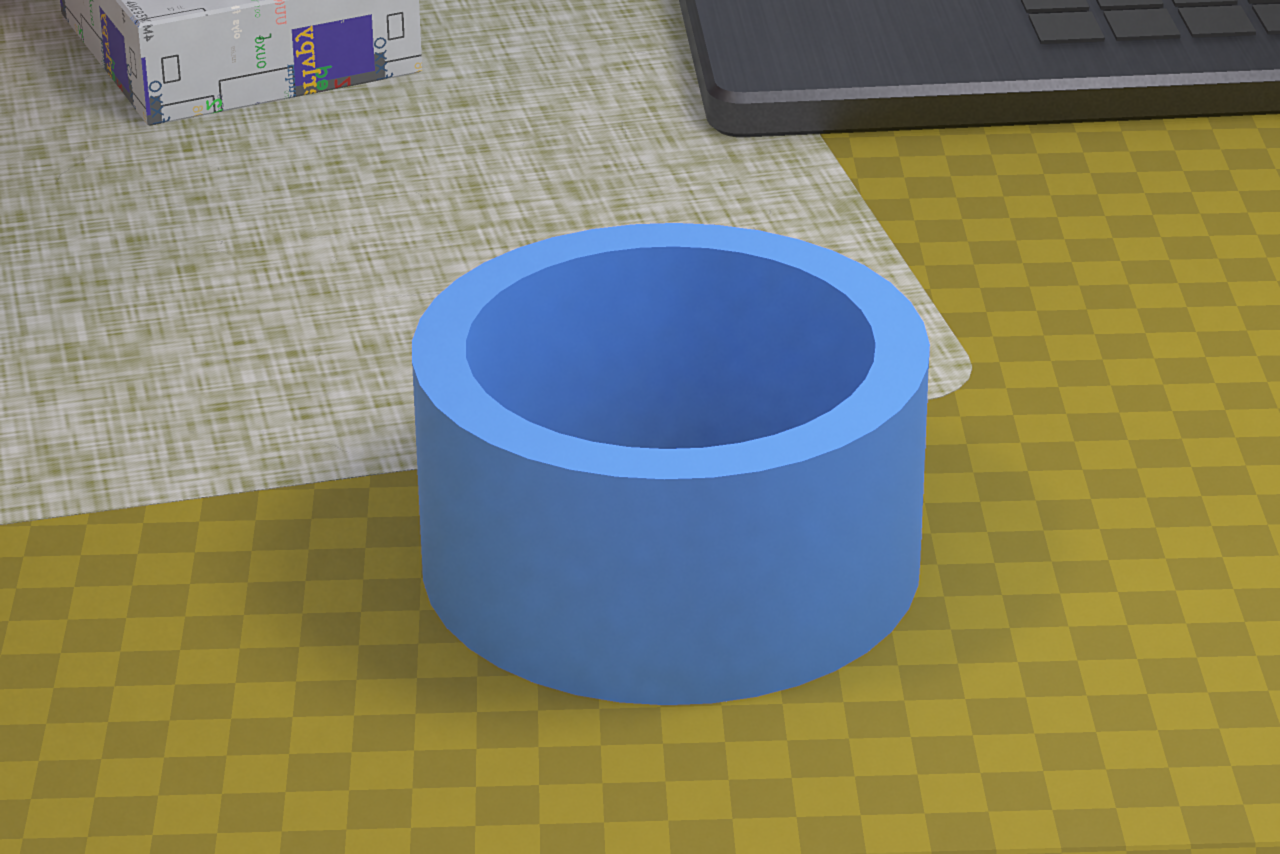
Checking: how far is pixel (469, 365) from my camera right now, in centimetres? 60.9 cm
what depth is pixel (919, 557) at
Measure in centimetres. 61.5 cm
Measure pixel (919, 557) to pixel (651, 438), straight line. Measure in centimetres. 6.9 cm
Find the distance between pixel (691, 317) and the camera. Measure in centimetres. 64.3 cm
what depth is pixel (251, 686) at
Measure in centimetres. 59.2 cm
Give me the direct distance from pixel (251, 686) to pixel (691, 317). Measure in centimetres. 11.8 cm
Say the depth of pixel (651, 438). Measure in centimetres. 65.7 cm
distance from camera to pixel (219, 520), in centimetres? 64.1 cm
